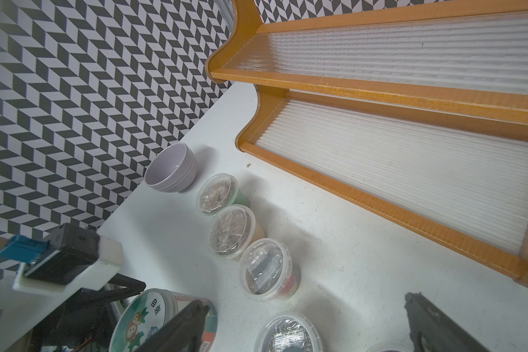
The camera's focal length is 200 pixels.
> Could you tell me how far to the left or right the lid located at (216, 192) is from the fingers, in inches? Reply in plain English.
The lateral move that lines the hand up with the lid located at (216, 192) is 5.4 inches to the left.
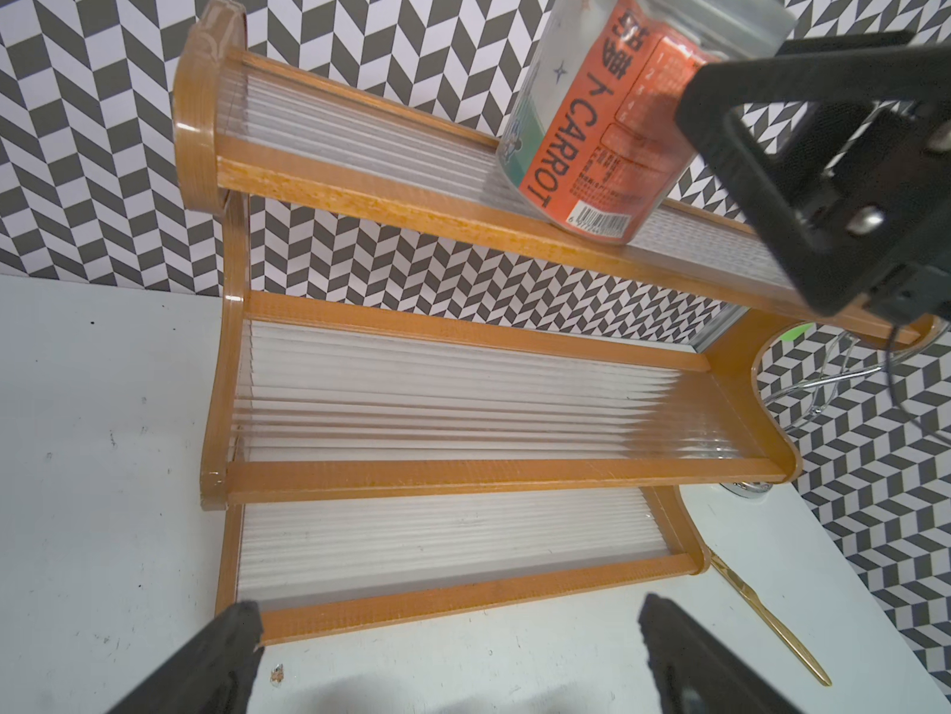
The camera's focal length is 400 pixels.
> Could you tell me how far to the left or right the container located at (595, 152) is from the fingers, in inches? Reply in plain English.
The lateral move that lines the hand up with the container located at (595, 152) is 2.5 inches to the right.
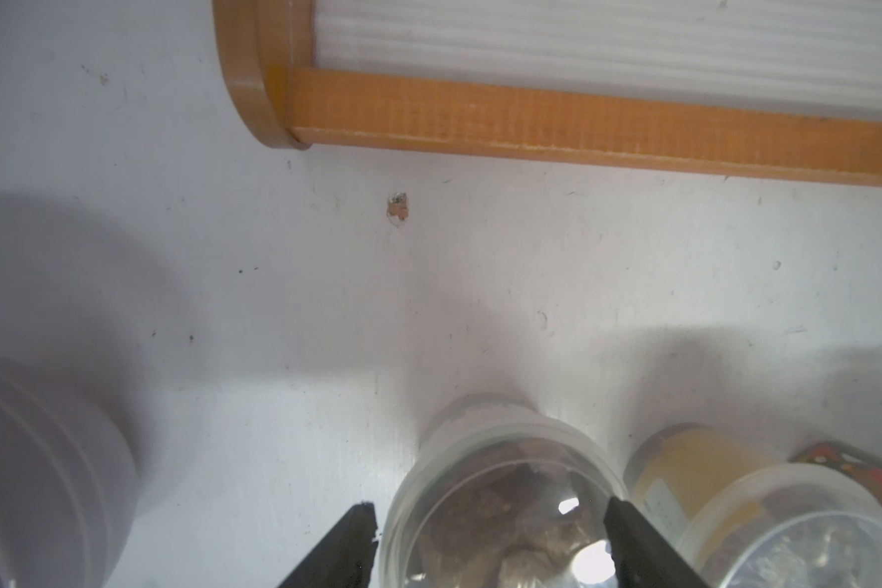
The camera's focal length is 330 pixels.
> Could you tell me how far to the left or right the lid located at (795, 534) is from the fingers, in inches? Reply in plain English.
The lateral move that lines the hand up with the lid located at (795, 534) is 4.1 inches to the right.
